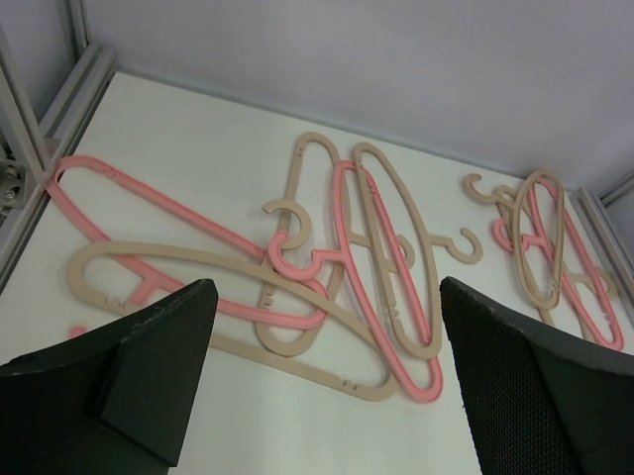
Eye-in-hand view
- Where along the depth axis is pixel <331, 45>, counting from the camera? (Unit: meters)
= 0.655
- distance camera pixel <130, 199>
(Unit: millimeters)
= 524
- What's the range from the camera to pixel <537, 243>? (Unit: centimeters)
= 75.3
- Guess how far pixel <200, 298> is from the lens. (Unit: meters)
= 0.133
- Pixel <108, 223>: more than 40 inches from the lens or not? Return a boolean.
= false
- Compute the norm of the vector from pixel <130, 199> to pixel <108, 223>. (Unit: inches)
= 1.8
